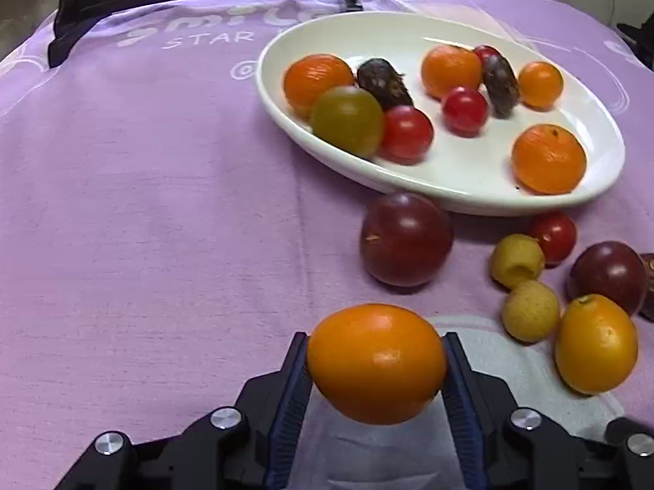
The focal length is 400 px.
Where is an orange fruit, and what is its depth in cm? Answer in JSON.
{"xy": [374, 358], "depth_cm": 9.6}
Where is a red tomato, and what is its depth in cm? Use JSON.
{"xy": [406, 126], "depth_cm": 20.4}
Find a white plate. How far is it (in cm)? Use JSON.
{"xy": [464, 172], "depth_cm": 22.2}
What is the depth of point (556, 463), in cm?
6.3
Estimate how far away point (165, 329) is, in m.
0.147
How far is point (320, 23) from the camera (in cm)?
28.6
